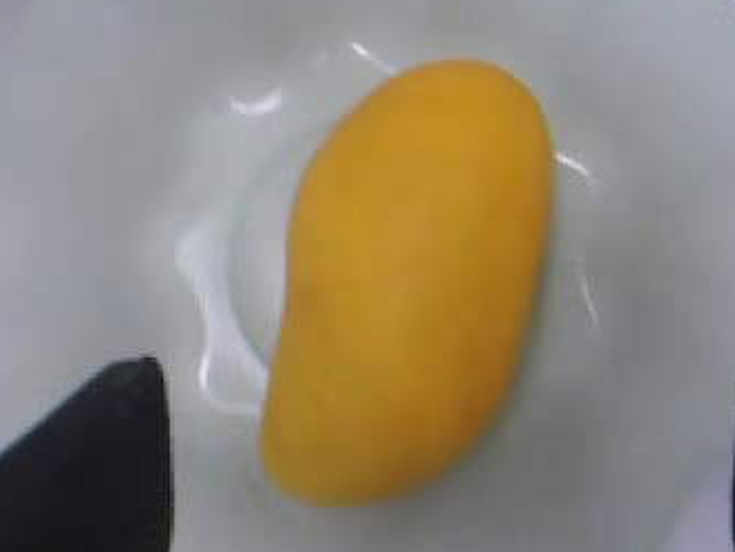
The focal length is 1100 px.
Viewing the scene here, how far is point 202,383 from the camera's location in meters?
0.307

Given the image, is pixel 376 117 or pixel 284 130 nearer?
pixel 376 117

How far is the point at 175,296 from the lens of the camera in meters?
0.311

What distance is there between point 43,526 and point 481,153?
185 millimetres

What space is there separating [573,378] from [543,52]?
0.089 meters

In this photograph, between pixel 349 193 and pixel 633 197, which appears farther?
pixel 633 197

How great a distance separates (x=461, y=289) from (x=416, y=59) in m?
0.087

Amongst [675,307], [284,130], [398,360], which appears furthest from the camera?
[284,130]

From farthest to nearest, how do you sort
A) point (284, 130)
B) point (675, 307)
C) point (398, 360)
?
point (284, 130) → point (675, 307) → point (398, 360)

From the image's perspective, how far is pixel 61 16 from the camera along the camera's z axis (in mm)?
278

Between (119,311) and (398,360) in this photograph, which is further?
(119,311)

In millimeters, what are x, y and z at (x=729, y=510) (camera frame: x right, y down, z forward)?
(94, 61, 292)

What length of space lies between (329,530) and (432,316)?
63 mm

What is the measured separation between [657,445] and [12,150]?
17.5 centimetres

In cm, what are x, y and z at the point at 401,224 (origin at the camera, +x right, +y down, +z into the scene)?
(0.8, -1.2, 25.9)

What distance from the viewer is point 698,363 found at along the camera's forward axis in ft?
0.888

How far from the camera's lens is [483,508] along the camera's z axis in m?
0.279

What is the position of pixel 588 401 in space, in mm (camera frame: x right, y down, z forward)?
(58, 33, 293)

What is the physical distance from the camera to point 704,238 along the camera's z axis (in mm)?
270

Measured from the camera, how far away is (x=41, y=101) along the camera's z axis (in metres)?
0.277

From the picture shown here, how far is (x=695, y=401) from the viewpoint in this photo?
0.889 feet

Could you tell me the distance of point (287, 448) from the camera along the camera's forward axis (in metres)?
0.272
